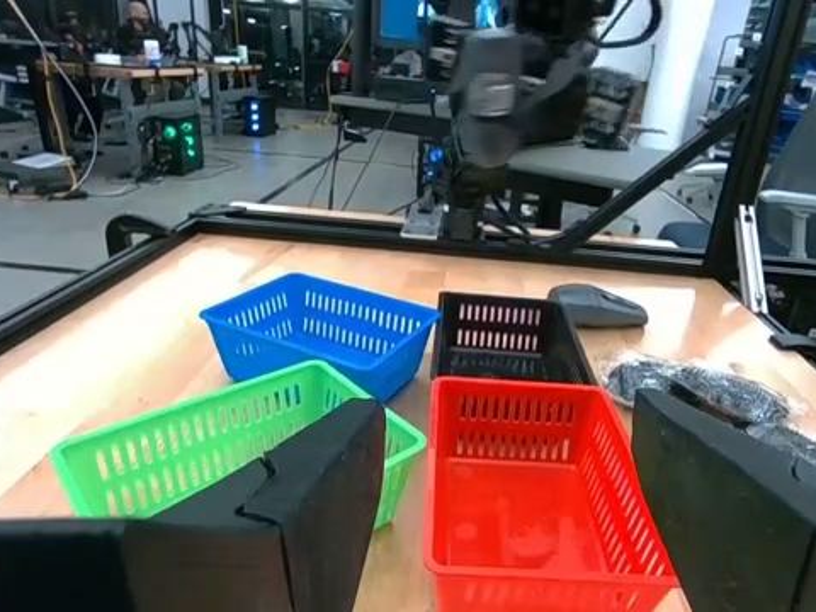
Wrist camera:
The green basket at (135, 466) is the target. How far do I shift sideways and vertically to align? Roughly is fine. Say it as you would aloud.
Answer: Eighteen centimetres left / twelve centimetres down.
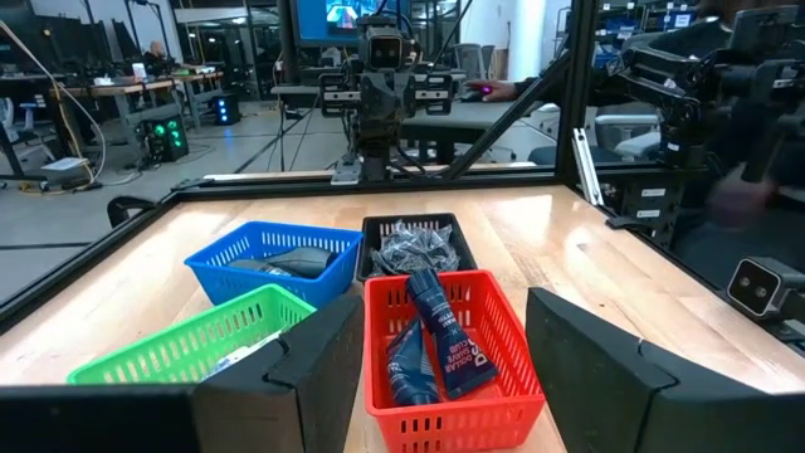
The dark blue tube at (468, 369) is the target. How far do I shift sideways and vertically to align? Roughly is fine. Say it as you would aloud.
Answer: Four centimetres right / fifteen centimetres down.
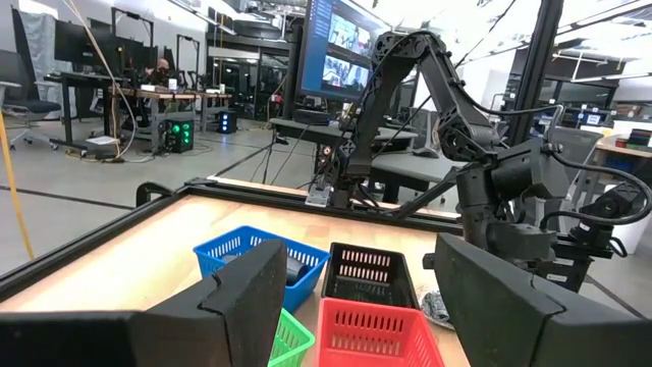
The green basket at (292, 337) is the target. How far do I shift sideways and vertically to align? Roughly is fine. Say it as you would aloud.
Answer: Four centimetres left / nineteen centimetres down.
